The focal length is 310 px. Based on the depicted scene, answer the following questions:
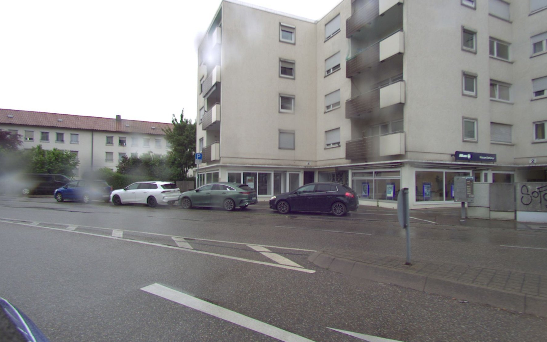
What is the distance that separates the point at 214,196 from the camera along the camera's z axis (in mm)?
15774

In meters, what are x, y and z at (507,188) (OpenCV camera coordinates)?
(9.22, 0.66, 12.26)

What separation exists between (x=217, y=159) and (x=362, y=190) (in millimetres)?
10737

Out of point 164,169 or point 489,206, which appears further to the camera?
point 164,169

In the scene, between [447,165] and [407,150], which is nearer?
[407,150]

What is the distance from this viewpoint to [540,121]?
2021cm

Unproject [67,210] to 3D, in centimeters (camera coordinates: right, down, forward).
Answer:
(-932, 174, 1365)

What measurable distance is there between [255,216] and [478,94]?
55.4ft

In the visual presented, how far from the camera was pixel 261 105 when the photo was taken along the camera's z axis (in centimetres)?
2313

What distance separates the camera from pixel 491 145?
19.9 meters

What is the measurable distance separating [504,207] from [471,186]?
143 cm

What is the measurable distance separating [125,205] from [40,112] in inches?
1735

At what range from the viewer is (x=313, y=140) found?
25016mm

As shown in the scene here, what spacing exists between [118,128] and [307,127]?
3866 centimetres

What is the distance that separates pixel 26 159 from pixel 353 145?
31350mm

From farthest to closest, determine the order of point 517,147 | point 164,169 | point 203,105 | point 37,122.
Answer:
point 37,122 → point 164,169 → point 203,105 → point 517,147

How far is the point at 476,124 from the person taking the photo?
1934 cm

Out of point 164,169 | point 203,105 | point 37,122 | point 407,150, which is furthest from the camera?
point 37,122

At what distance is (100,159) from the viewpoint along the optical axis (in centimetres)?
4880

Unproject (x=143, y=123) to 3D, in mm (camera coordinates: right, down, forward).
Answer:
(-23692, -8425, 55292)

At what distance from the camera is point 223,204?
1570 centimetres

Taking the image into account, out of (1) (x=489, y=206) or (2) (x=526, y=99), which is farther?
(2) (x=526, y=99)

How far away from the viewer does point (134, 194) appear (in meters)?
17.8
